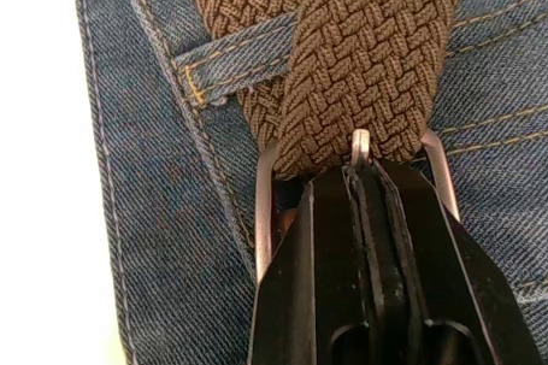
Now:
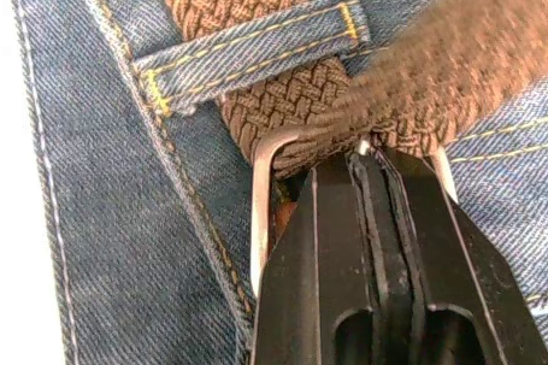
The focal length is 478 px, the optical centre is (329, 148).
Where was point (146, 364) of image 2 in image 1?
[186, 329]
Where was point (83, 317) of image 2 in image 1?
[133, 285]
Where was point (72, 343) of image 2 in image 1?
[124, 308]
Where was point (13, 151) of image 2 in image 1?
[78, 140]
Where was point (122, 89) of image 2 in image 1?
[169, 84]
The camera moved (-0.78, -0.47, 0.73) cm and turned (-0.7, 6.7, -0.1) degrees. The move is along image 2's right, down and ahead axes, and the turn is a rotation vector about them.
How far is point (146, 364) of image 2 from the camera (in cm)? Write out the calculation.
Same point in image 1: (186, 329)
Lens distortion: small
Corrected for the turn = (186, 329) rotated by (0.7, -6.7, 0.1) degrees = (123, 330)
Disparity in y = 330 - 364 = -34 px
Pixels from centre = 330 - 148 = 182 px
Depth = (focal length × move down - pixels from centre × move ahead) / disparity = (478 × (-0.47) - 182 × 0.73) / (-34) = (-224.66 - 132.86) / (-34) = -357.52 / (-34) = 10.5 cm
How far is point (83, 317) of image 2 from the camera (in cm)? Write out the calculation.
Same point in image 1: (133, 285)
Lens distortion: small
Corrected for the turn = (133, 285) rotated by (0.7, -6.7, 0.1) degrees = (65, 286)
Disparity in y = 286 - 317 = -31 px
Pixels from centre = 286 - 148 = 138 px
Depth = (focal length × move down - pixels from centre × move ahead) / disparity = (478 × (-0.47) - 138 × 0.73) / (-31) = (-224.66 - 100.74) / (-31) = -325.4 / (-31) = 10.5 cm
